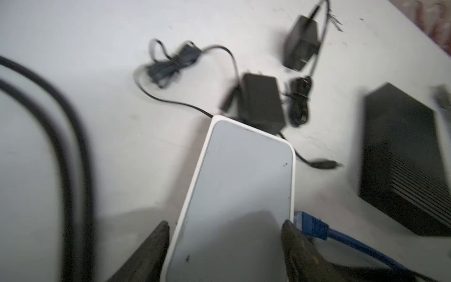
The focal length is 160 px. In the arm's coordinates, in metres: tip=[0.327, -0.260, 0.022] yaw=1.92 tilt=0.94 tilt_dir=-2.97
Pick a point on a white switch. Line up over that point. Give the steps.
White switch: pixel (239, 176)
Going straight down, the gripper lands at: (223, 229)
Gap right in the picture: about 0.010 m
Gap up in the picture: about 0.028 m
Picture right, in the arm's axes = (cos(yaw), sin(yaw)) = (cos(1.92), sin(1.92)) = (-0.342, 0.940)
Picture up, in the arm's axes = (-sin(yaw), cos(yaw)) = (-0.940, -0.342)
Move = gap right * picture right + gap up * picture up = 0.010 * (-0.342, 0.940) + 0.028 * (-0.940, -0.342) = (-0.030, 0.000) m
New position = tip + move = (0.327, -0.260) + (-0.030, 0.000) = (0.297, -0.260) m
Distance to move = sqrt((-0.030)^2 + 0.000^2) = 0.030 m
Lined up before the move (within 0.02 m)? 0.030 >= 0.02, so no
